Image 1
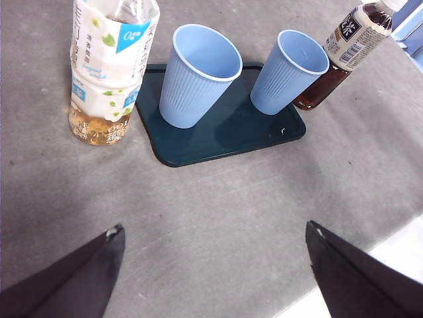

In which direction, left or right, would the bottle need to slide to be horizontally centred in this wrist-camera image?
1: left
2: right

1

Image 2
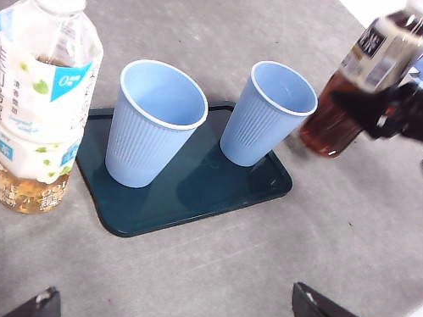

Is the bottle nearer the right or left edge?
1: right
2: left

2

